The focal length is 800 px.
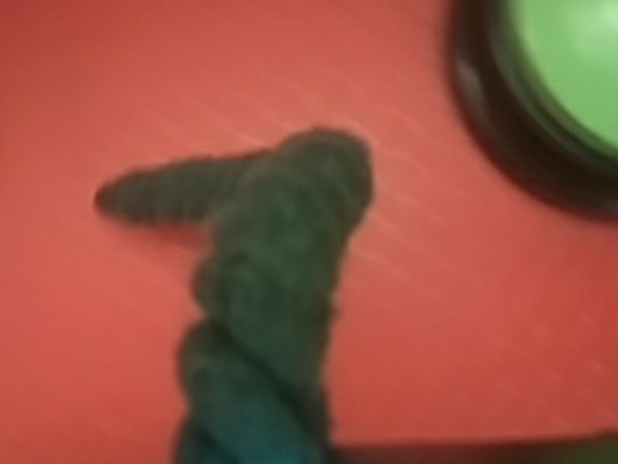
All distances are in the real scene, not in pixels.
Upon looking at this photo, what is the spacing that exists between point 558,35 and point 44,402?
6.04 inches

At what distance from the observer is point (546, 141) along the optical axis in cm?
19.0

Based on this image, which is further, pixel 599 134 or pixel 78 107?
pixel 78 107

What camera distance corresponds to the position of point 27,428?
20.1cm

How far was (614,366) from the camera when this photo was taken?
0.207 meters

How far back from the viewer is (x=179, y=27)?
21.2cm

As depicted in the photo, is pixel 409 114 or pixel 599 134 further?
pixel 409 114

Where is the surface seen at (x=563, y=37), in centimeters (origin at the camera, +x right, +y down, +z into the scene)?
(5.6, -4.3, 17.9)

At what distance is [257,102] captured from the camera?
210 millimetres

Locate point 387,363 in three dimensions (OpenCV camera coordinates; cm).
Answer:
(2.0, 3.4, 20.5)

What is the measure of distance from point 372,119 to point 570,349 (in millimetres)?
78

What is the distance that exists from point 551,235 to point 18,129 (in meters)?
0.143

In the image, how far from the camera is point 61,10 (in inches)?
8.33

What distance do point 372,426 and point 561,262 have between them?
65mm

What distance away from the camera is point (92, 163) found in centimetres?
20.8

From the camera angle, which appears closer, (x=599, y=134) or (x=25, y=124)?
(x=599, y=134)

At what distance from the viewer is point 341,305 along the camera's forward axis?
8.12 inches

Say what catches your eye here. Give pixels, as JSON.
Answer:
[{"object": "rope", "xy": [266, 281]}]
